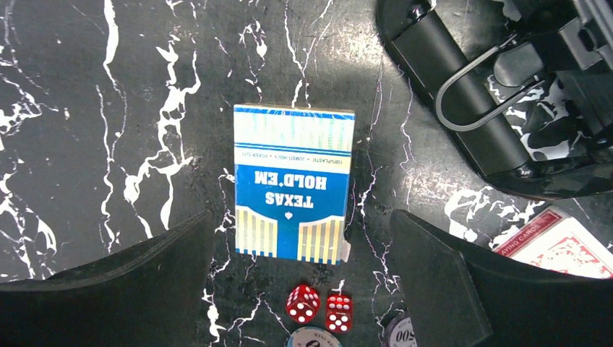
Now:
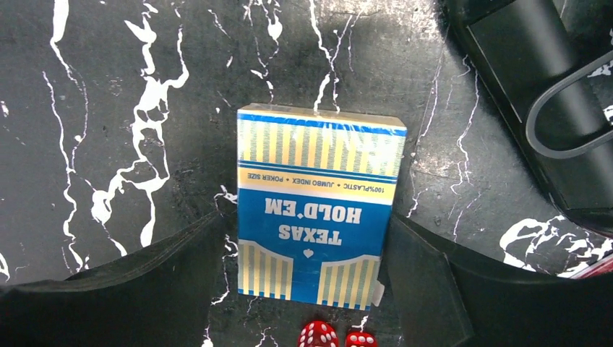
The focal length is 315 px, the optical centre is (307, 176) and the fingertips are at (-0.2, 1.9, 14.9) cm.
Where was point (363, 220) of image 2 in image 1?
[328, 186]
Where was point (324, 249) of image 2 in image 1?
[301, 212]
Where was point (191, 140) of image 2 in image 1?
[201, 133]
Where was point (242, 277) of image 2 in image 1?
[239, 238]
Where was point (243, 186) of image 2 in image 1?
[239, 162]
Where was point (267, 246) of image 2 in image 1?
[257, 210]
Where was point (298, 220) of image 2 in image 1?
[280, 188]
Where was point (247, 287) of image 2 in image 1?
[243, 246]
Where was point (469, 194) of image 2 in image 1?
[415, 170]
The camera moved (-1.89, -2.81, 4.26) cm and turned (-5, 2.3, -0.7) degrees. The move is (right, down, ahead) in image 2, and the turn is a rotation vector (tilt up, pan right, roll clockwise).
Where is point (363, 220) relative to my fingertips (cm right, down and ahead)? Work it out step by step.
Match in image 1: (328, 186)
Lens distortion: small
Corrected for the turn = (328, 186) rotated by (5, -2.3, 0.7) degrees = (315, 159)
Disparity in y = 159 - 220 = -61 px
Pixels from centre = 159 - 176 = -17 px
Depth = (focal length * move down - pixels from centre * move ahead) / disparity = (315 * (-2.81) - (-17) * 4.26) / (-61) = (-885.15 - (-72.42)) / (-61) = -812.73 / (-61) = 13.3 cm
Right of the camera = (x - centre x) * depth / focal length = (363 - 307) * 13.3 / 315 = 2.4 cm
Down from the camera = (y - centre y) * depth / focal length = (220 - 176) * 13.3 / 315 = 1.9 cm
Offset = (right, down, depth) - fingertips = (2.4, 1.9, 13.3) - (-0.2, 1.9, 14.9) = (2.6, 0.0, -1.6) cm
Would the fingertips close on that exact spot? maybe
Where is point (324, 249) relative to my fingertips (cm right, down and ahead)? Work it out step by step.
Match in image 1: (301, 212)
Lens distortion: small
Corrected for the turn = (301, 212) rotated by (5, -2.3, 0.7) degrees = (288, 184)
Disparity in y = 184 - 249 = -65 px
Pixels from centre = 184 - 176 = 8 px
Depth = (focal length * move down - pixels from centre * move ahead) / disparity = (315 * (-2.81) - 8 * 4.26) / (-65) = (-885.15 - 34.08) / (-65) = -919.23 / (-65) = 14.1 cm
Right of the camera = (x - centre x) * depth / focal length = (324 - 307) * 14.1 / 315 = 0.8 cm
Down from the camera = (y - centre y) * depth / focal length = (249 - 176) * 14.1 / 315 = 3.3 cm
Offset = (right, down, depth) - fingertips = (0.8, 3.3, 14.1) - (-0.2, 1.9, 14.9) = (1.0, 1.4, -0.8) cm
Would the fingertips close on that exact spot? yes
